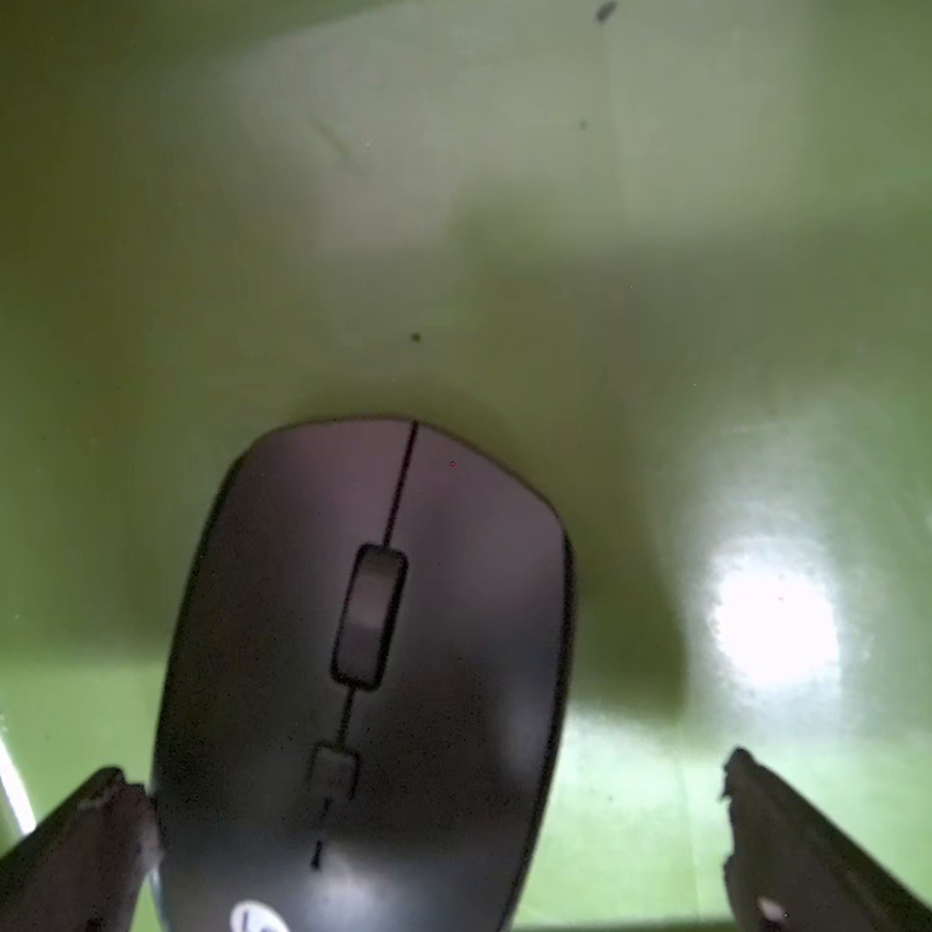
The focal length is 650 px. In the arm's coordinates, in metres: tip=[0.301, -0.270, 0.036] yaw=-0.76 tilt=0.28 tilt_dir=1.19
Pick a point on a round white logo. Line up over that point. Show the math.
Round white logo: at (260, 927)
Going straight down, the gripper lands at: (426, 795)
Offset right in the image ≈ -0.027 m
Offset up in the image ≈ -0.024 m
Image right, in the arm's axes = (cos(yaw), sin(yaw)) = (cos(-0.76), sin(-0.76)) = (0.725, -0.689)
Image up, in the arm's axes = (-sin(yaw), cos(yaw)) = (0.689, 0.725)
Move = offset right * image right + offset up * image up = -0.027 * (0.725, -0.689) + (-0.024) * (0.689, 0.725) = (-0.036, 0.001) m
New position = tip + move = (0.301, -0.270) + (-0.036, 0.001) = (0.265, -0.269) m
Length of the move = sqrt((-0.036)^2 + 0.001^2) = 0.036 m
Lined up before the move (within 0.02 m)? 0.036 >= 0.02, so no
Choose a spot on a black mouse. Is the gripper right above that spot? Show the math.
Black mouse: at (362, 702)
Going straight down, the gripper lands at: (426, 795)
Offset right in the image ≈ -0.010 m
Offset up in the image ≈ 0.012 m
Image right, in the arm's axes = (cos(yaw), sin(yaw)) = (cos(-0.76), sin(-0.76)) = (0.725, -0.689)
Image up, in the arm's axes = (-sin(yaw), cos(yaw)) = (0.689, 0.725)
Move = offset right * image right + offset up * image up = -0.010 * (0.725, -0.689) + 0.012 * (0.689, 0.725) = (0.001, 0.016) m
New position = tip + move = (0.301, -0.270) + (0.001, 0.016) = (0.302, -0.254) m
Length of the move = sqrt(0.001^2 + 0.016^2) = 0.016 m
Lined up (within 0.02 m)? 0.016 < 0.02, so yes
